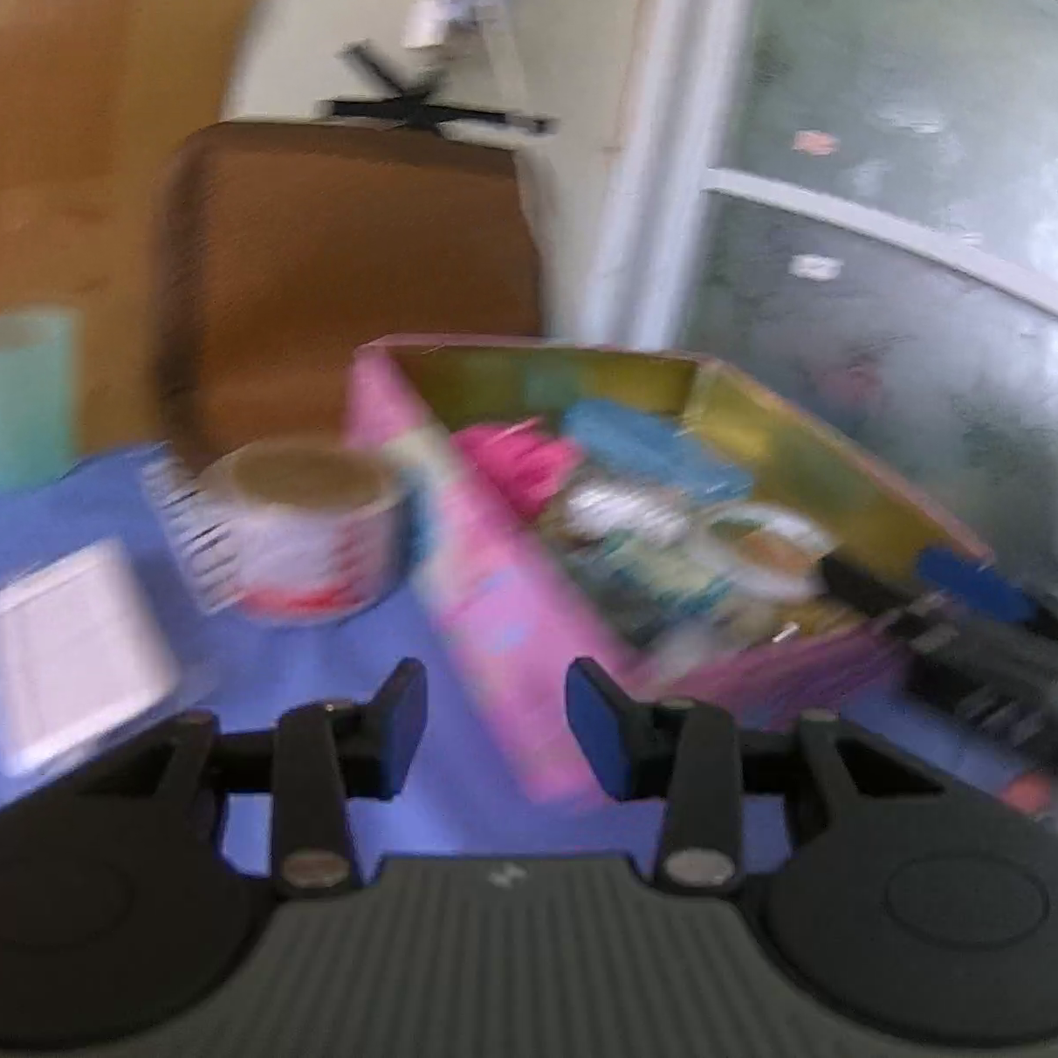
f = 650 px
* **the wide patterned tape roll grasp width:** 7.6 cm
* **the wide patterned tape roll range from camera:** 25.1 cm
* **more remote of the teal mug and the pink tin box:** the teal mug
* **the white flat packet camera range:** 21.0 cm
